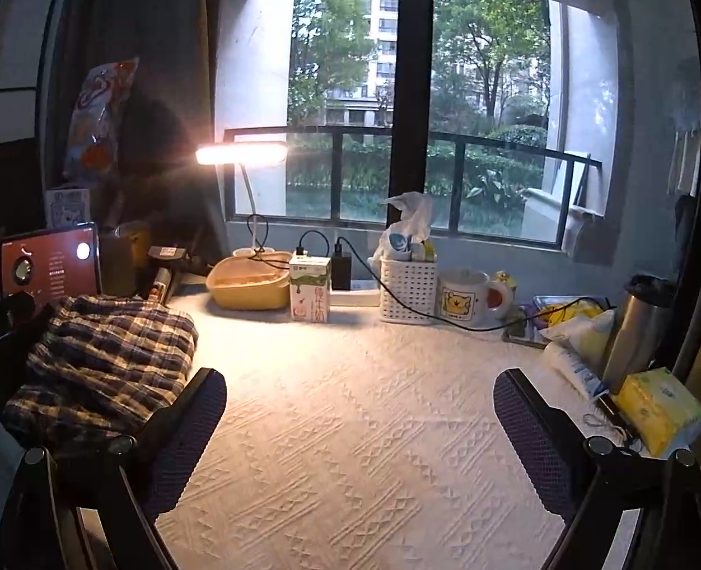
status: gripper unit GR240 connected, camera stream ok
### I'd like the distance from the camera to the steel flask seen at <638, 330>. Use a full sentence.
The scene depth at the steel flask seen at <638, 330> is 33.4 cm.

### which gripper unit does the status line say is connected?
GR240

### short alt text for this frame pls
Two grippers over a cloth-covered table by a window

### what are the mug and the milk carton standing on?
They're on a table covered with a white textured cloth.

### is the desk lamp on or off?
on

